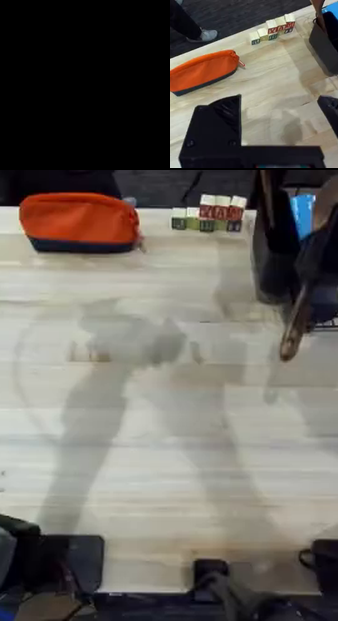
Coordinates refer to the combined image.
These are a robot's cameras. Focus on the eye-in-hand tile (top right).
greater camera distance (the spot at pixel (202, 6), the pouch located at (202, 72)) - The spot at pixel (202, 6).
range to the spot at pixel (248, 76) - 54.9 centimetres.
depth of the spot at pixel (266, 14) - 168.8 centimetres.
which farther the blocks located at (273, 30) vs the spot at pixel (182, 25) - The spot at pixel (182, 25).
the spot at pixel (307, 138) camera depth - 49.2 centimetres.
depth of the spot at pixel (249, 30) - 60.5 centimetres.
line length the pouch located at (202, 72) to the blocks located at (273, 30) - 26.5 centimetres.
